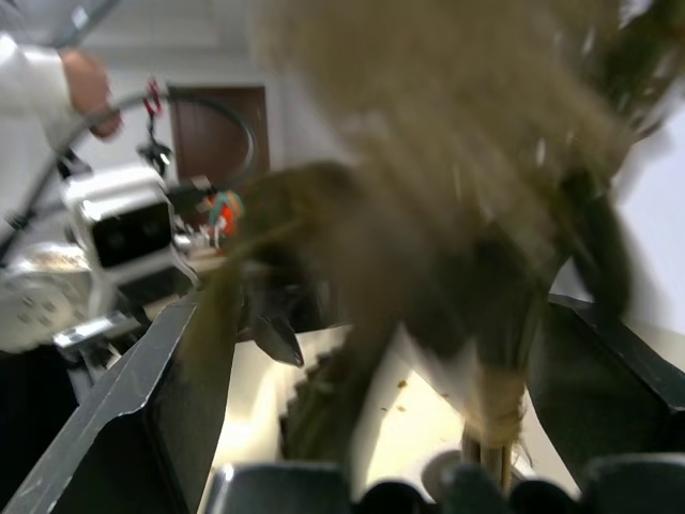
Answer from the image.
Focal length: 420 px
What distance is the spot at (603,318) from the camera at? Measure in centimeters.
7.4 centimeters.
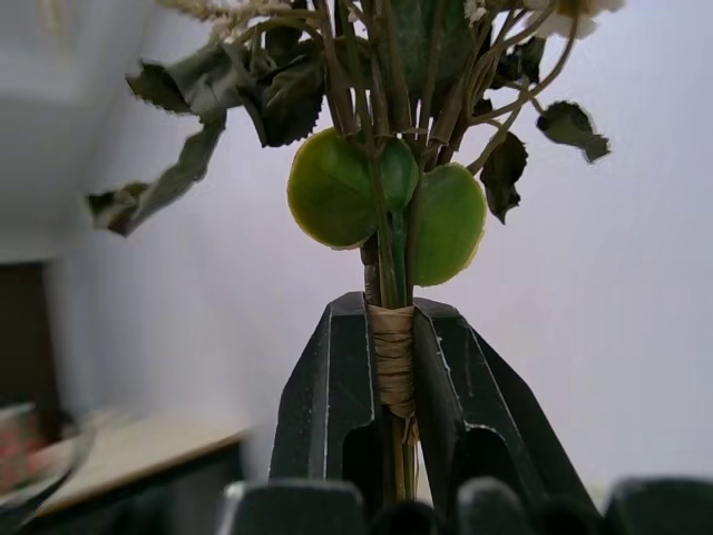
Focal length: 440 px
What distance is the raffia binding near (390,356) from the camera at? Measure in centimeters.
8.6 centimeters.
